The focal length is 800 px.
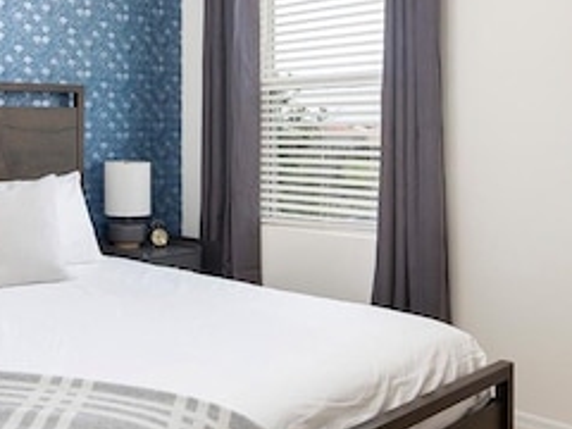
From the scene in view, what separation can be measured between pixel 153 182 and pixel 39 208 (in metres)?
1.40

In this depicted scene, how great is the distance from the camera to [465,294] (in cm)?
351

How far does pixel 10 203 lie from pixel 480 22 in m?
1.97

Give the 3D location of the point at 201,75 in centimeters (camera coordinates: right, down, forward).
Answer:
(-45, -74, 424)

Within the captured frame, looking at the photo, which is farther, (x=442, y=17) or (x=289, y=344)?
(x=442, y=17)

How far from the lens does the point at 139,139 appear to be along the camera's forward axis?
4226 millimetres

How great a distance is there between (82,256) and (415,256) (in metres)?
1.35

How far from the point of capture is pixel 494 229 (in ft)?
11.2

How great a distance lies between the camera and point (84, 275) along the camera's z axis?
3.10 meters

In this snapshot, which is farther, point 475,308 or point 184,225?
point 184,225

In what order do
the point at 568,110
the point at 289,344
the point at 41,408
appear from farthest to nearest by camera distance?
the point at 568,110
the point at 289,344
the point at 41,408

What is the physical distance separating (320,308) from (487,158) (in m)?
1.15

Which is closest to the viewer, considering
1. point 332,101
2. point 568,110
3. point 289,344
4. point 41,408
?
point 41,408

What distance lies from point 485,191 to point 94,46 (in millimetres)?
1929

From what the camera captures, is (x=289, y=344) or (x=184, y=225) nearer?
(x=289, y=344)

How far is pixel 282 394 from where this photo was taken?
6.13 feet

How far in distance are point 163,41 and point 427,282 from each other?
188 cm

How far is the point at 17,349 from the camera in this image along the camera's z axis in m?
2.05

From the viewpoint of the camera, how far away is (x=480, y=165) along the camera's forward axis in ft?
11.2

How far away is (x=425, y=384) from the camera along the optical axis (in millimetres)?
2271

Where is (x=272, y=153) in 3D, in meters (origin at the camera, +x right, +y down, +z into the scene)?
(-0.08, -0.31, 4.09)

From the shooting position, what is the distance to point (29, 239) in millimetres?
2870

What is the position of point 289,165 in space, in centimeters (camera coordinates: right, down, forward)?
(0, -24, 404)
